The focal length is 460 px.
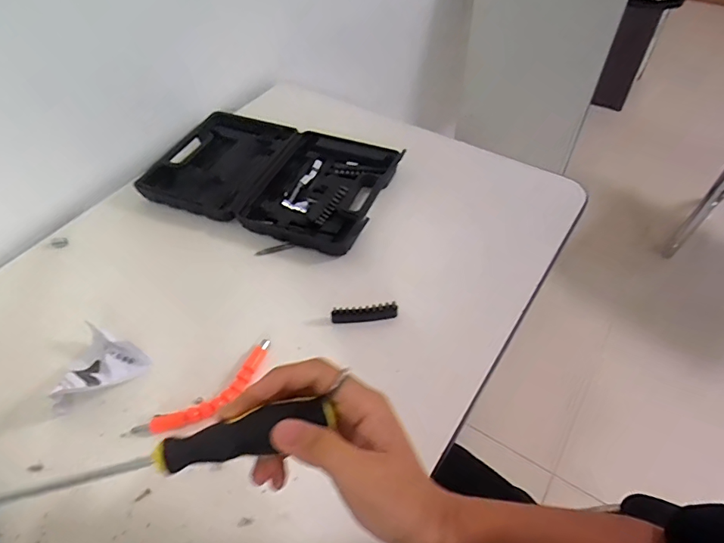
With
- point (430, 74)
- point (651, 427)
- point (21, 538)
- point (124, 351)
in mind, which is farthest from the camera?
point (651, 427)

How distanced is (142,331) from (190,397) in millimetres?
113

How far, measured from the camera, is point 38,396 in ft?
1.586

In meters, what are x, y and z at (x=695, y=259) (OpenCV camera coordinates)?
(1.072, -0.038, 1.483)

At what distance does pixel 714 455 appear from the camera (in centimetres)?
157.7

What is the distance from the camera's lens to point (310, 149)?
27.51 inches

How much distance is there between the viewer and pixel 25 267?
0.580 m

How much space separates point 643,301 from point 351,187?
1394mm

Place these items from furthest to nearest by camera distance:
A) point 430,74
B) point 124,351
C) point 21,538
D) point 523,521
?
point 430,74 > point 124,351 > point 21,538 > point 523,521

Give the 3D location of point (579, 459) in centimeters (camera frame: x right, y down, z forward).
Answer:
(82.5, 71.5, 175.6)

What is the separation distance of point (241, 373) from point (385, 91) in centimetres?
123.7

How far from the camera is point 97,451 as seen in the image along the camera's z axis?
0.448 m

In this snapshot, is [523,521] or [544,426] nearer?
[523,521]

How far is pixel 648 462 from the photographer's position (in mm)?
1659

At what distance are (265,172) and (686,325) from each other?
1.595 meters

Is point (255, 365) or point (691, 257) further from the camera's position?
point (691, 257)

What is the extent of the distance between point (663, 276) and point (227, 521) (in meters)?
1.611

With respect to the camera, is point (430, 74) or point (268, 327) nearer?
point (268, 327)

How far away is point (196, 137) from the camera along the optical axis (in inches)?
28.87

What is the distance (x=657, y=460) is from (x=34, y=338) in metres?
1.921

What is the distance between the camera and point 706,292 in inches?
59.90

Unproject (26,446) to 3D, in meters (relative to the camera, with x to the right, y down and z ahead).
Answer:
(-0.328, 0.171, 0.452)

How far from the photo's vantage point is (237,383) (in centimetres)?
47.7
